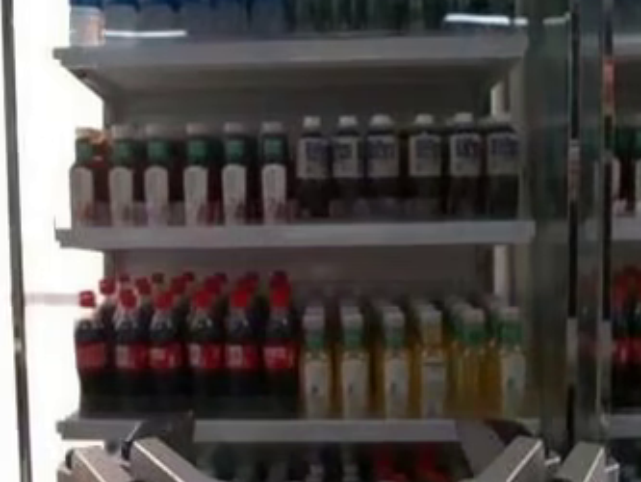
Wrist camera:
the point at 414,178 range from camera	120.2 centimetres
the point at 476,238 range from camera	116.1 centimetres
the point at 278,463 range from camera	131.2 centimetres
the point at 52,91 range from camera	167.9 centimetres
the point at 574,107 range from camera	105.1 centimetres
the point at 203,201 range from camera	118.5 centimetres
